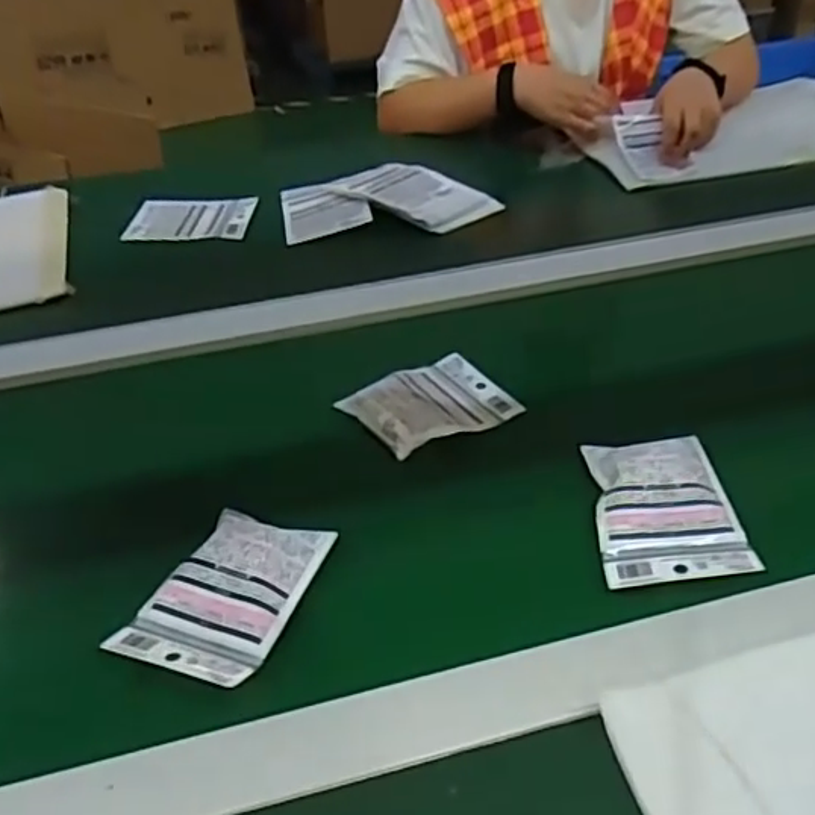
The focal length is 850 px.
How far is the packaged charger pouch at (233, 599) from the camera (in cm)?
55.0
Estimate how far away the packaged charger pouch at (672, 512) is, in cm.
59.7
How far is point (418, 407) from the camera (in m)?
0.696
